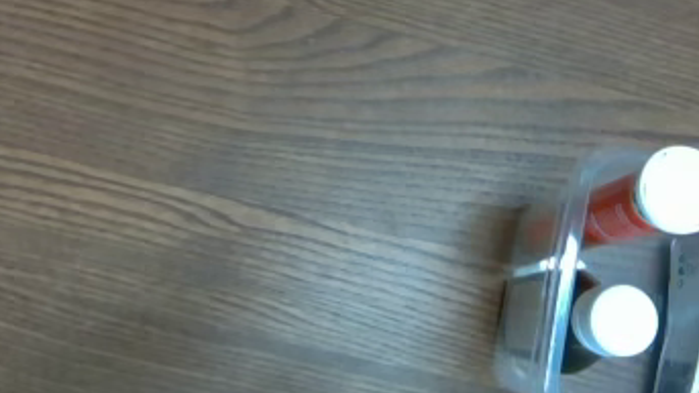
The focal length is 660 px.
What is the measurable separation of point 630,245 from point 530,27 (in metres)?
0.146

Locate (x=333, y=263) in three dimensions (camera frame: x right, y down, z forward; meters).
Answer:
(-0.009, 0.039, 0.375)

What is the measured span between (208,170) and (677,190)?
23.8 cm

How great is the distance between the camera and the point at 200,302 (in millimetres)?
362

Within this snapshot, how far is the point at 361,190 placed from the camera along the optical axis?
1.263 ft

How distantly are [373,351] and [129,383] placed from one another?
0.442ft

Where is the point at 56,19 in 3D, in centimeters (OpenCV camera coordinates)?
(-16.7, -10.0, 38.1)

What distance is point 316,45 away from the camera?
1.304 ft

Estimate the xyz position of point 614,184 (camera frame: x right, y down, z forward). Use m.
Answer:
(0.116, -0.005, 0.292)

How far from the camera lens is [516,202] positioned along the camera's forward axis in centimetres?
39.5

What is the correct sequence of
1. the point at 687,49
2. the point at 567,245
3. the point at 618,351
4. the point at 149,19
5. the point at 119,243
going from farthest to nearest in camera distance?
1. the point at 687,49
2. the point at 149,19
3. the point at 119,243
4. the point at 567,245
5. the point at 618,351

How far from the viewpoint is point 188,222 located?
36.9 centimetres

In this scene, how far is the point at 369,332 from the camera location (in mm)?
370

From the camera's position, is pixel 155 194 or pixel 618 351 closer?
pixel 618 351

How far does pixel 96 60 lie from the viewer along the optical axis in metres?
0.379

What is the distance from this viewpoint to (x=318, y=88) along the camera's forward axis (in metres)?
0.393

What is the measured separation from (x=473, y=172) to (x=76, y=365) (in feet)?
0.816

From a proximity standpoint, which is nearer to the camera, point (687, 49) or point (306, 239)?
point (306, 239)

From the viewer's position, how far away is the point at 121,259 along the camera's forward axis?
36.1 cm

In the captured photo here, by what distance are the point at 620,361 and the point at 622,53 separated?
0.623 feet

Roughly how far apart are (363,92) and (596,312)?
0.190 metres

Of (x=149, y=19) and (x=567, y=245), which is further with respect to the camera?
(x=149, y=19)

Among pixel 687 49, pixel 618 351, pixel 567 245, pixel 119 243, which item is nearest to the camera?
pixel 618 351
